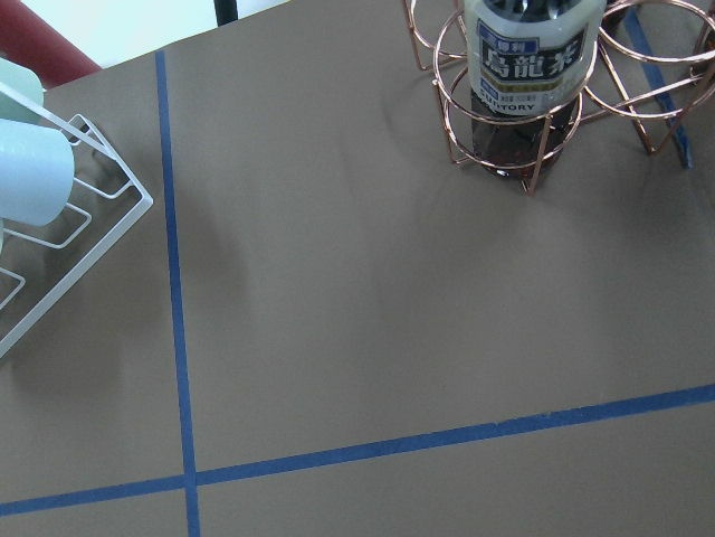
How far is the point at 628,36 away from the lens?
0.389m

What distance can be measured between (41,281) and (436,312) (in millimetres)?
363

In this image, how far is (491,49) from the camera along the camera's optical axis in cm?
24.1

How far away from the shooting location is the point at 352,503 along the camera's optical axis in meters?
0.364

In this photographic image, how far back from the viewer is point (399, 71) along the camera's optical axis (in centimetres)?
43.1

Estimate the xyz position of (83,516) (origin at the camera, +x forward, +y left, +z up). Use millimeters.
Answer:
(416, 221, -197)

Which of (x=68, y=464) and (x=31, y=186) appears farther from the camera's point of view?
(x=68, y=464)

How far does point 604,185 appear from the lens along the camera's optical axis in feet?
1.206

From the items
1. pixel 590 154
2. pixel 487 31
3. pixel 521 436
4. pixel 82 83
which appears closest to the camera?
pixel 487 31

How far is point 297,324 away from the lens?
40.5 centimetres

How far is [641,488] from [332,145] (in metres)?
0.329

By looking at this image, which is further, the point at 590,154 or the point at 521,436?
the point at 590,154

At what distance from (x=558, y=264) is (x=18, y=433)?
46.7cm

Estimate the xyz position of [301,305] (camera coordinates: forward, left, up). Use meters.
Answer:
(0.407, 0.045, -0.027)

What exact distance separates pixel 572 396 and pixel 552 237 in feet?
0.359

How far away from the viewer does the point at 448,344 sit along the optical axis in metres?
0.371

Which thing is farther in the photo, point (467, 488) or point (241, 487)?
point (241, 487)

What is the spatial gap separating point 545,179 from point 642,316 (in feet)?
0.378

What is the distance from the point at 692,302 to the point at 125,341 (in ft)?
1.408

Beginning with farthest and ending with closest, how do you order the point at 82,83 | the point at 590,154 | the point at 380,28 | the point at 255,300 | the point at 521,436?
the point at 82,83, the point at 380,28, the point at 255,300, the point at 590,154, the point at 521,436

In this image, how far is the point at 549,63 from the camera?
237 mm

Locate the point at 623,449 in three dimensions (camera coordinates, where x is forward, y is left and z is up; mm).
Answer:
(328, -168, -112)

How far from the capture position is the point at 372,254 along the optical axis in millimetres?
401
